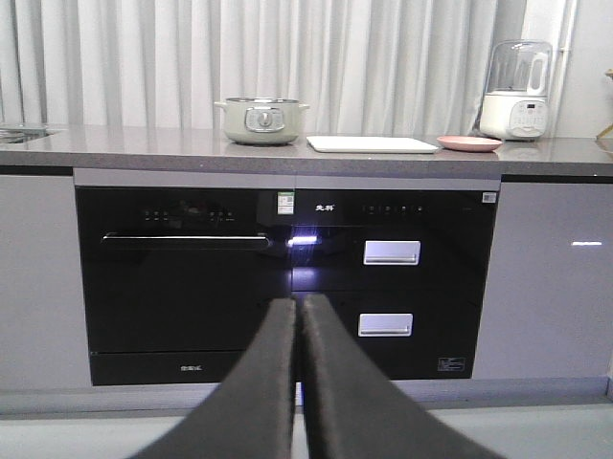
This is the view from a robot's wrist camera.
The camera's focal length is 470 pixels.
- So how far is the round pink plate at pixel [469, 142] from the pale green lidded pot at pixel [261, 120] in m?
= 0.63
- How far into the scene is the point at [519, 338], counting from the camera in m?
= 1.49
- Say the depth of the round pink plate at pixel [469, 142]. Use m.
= 1.44
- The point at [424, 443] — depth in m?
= 0.06
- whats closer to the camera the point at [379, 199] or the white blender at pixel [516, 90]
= point at [379, 199]
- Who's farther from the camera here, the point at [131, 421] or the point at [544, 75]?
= point at [544, 75]
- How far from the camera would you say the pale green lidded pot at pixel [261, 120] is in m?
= 1.39
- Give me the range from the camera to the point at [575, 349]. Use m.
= 1.52
